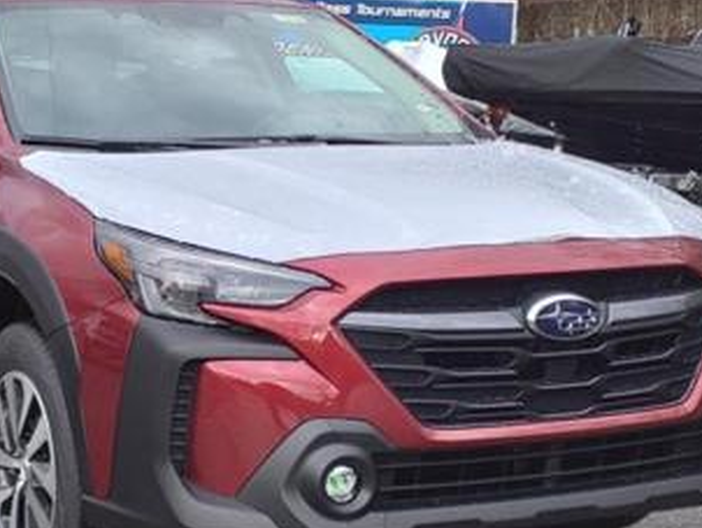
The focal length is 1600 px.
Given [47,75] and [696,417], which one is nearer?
[696,417]

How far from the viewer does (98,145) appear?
4608 millimetres

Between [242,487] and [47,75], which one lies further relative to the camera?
[47,75]

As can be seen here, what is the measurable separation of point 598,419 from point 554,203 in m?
0.62

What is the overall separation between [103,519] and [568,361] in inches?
47.5

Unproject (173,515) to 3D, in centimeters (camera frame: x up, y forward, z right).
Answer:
(-59, 374, -42)

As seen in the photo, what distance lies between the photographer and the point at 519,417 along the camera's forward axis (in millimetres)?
3876

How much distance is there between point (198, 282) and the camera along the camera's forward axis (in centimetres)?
377

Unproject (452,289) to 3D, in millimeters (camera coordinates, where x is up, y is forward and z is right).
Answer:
(-61, 3845, 241)

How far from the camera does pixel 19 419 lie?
436 centimetres

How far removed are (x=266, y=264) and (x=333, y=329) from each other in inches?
8.9

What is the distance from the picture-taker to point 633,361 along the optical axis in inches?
160

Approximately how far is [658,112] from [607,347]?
10.2 m

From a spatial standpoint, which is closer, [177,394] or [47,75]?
[177,394]

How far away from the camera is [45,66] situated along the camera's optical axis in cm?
496

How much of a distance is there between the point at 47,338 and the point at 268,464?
2.53ft

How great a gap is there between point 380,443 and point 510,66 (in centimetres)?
1154

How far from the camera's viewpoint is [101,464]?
12.8 feet

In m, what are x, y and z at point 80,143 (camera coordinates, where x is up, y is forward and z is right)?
(0.35, 4.62, -0.78)

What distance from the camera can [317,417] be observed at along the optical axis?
3692mm

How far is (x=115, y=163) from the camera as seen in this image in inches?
171
